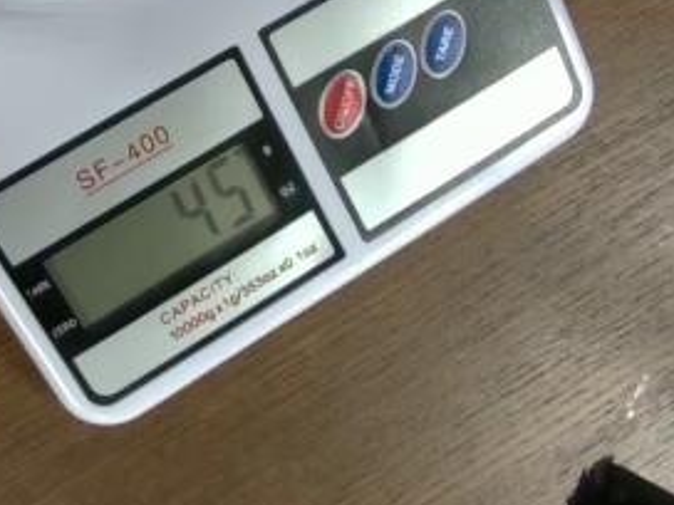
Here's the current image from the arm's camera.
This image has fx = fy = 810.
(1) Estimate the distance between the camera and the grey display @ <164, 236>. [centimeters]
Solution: About 17.6 centimeters from the camera.
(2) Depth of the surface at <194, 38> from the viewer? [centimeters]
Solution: About 17.1 centimeters.
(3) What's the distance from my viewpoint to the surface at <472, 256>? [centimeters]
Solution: I'd say 22.2 centimeters.
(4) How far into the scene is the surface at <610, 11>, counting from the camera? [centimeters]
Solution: It's about 23.1 centimeters away.
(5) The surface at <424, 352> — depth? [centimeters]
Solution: Depth: 21.9 centimeters.
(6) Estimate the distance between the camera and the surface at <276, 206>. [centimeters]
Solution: Looks like 18.5 centimeters.
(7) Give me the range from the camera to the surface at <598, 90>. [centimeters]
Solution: The depth is 23.2 centimeters.
